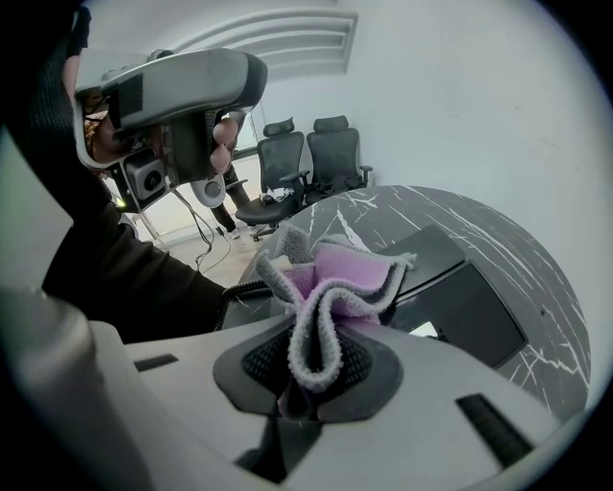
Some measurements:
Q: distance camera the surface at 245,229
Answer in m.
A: 1.88 metres
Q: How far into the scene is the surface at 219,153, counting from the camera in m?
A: 0.08 metres
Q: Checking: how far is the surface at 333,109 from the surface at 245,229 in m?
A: 1.77 metres
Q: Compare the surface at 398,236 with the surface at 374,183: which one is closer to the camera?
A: The surface at 398,236
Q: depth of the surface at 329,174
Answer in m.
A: 1.36 metres
